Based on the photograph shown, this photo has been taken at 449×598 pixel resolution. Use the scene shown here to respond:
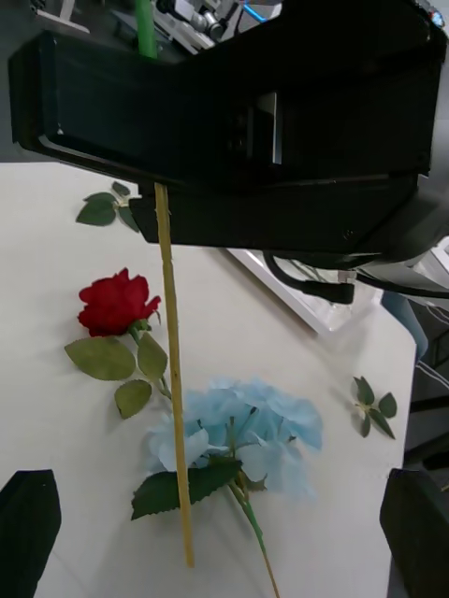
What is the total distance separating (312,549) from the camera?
0.38 meters

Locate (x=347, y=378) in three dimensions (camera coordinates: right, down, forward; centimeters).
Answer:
(21.5, 13.7, 62.9)

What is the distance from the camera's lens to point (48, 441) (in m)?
0.31

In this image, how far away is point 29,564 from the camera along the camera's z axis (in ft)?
0.28

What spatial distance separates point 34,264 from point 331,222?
41.8cm

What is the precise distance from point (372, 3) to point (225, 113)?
0.137ft

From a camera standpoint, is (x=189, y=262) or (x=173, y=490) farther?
(x=189, y=262)

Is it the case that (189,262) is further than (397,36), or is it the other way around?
(189,262)

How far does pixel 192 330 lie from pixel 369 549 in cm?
33.4

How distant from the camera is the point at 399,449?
22.57 inches

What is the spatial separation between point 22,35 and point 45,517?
387.6 cm

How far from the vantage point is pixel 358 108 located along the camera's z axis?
92mm

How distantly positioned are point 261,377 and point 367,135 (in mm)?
448

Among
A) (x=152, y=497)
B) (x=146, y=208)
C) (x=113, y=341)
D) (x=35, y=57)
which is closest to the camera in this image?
(x=35, y=57)

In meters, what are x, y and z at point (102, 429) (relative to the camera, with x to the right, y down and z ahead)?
(-0.113, 0.123, 0.343)

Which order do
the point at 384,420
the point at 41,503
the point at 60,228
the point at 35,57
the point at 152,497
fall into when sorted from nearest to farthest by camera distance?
1. the point at 35,57
2. the point at 41,503
3. the point at 152,497
4. the point at 60,228
5. the point at 384,420

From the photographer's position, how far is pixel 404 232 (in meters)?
0.10

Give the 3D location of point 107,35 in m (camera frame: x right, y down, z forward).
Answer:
(-1.300, -2.987, 4.086)

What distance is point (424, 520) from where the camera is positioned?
0.275 feet

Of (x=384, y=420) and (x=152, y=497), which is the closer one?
(x=152, y=497)

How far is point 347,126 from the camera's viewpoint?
9.4 cm

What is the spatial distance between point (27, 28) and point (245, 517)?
13.314 feet

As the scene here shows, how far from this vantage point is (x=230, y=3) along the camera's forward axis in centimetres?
194.6
